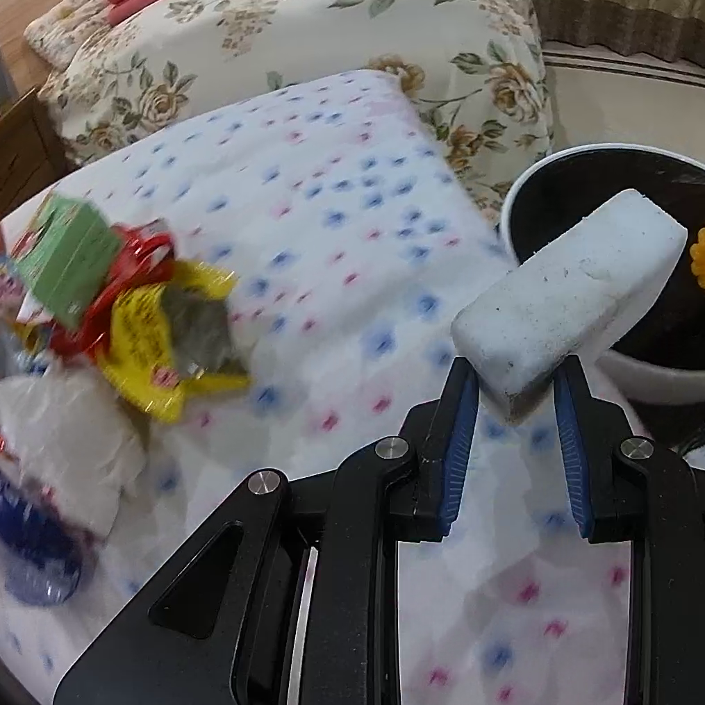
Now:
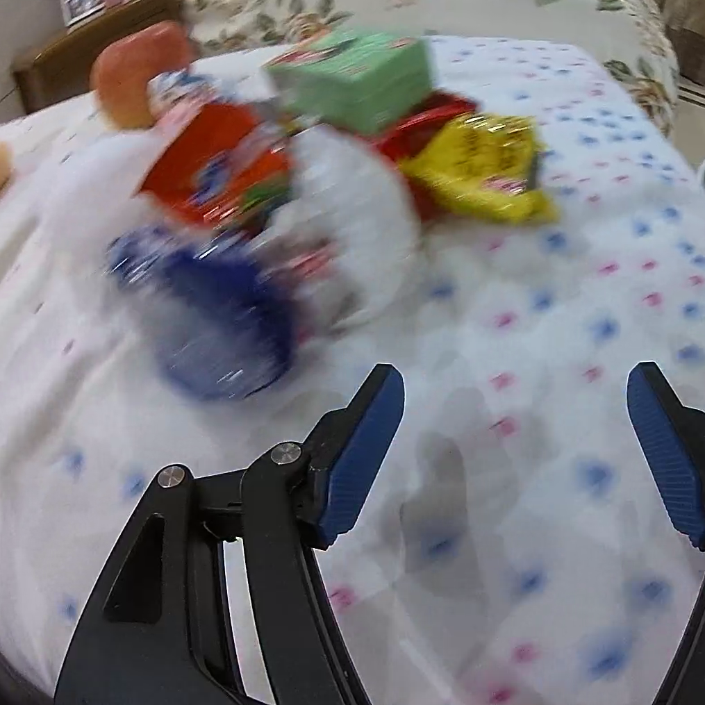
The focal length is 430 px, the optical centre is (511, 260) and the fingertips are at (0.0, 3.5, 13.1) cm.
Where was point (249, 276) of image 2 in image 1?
[17, 518]
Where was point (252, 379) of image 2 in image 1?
[62, 588]
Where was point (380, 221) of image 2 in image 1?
[68, 455]
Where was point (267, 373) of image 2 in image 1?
[70, 581]
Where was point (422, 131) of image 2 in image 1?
[105, 314]
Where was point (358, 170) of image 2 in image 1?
[34, 414]
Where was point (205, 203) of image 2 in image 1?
out of view
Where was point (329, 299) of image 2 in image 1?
[77, 518]
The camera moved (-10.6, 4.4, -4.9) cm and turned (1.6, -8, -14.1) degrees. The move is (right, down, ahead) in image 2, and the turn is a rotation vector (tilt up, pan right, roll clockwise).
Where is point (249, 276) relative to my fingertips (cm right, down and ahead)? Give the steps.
In image 1: (17, 518)
Lens distortion: too large to triangulate
Depth by eye ≈ 11.5 cm
Right of the camera ≈ -8.1 cm
Down from the camera ≈ 0.5 cm
From the fingertips = (right, down, depth) − fingertips = (-8.1, 0.5, 11.5) − (0.0, 3.5, 13.1) = (-8.1, -3.0, -1.6) cm
Between the fingers? no
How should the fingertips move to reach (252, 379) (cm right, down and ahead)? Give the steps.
In image 1: (62, 588)
Lens distortion: too large to triangulate
Depth by eye ≈ 11.6 cm
Right of the camera ≈ -8.3 cm
Down from the camera ≈ 3.8 cm
From the fingertips = (right, down, depth) − fingertips = (-8.3, 3.8, 11.6) − (0.0, 3.5, 13.1) = (-8.3, 0.3, -1.5) cm
Between the fingers? no
